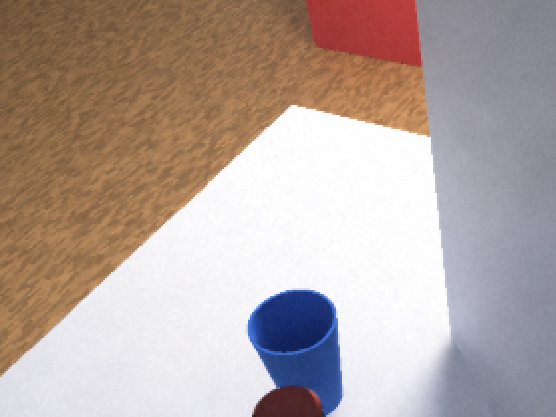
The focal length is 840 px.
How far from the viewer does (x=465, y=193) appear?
0.611 meters

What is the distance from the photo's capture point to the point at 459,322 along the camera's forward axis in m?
0.757

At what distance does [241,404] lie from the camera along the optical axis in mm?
804

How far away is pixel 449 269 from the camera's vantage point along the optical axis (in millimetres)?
734

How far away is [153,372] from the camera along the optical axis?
861 mm

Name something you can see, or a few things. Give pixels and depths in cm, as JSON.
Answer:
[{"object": "cup", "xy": [296, 330], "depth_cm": 78.0}]

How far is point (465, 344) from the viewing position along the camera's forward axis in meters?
0.759

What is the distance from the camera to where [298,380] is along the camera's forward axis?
0.724 meters

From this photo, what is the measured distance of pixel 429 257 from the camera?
0.906m
